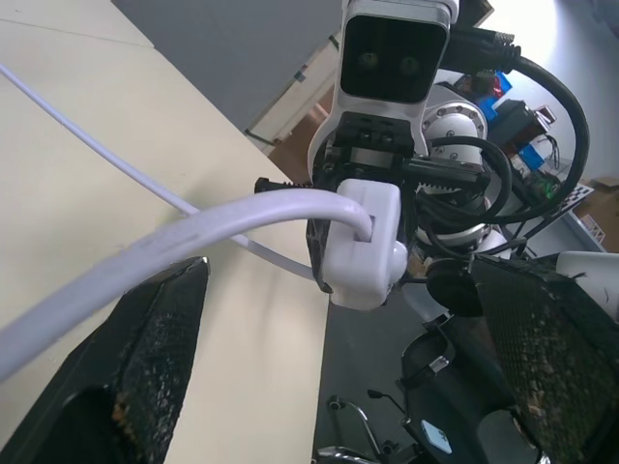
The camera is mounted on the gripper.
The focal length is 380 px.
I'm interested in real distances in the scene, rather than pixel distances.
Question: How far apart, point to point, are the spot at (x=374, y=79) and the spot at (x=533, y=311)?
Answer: roughly 11.9 cm

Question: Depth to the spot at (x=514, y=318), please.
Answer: The camera is 8.2 cm from the spot at (x=514, y=318).

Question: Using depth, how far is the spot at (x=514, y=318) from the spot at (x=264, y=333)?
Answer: Around 23.7 cm, point to point.

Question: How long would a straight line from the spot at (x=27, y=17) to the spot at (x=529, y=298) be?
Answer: Straight line: 48.2 cm.

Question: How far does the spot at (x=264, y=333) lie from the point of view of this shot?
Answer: About 29.7 cm from the camera.

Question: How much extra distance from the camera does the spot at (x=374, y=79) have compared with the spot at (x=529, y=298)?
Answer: The gap is 8.5 cm.

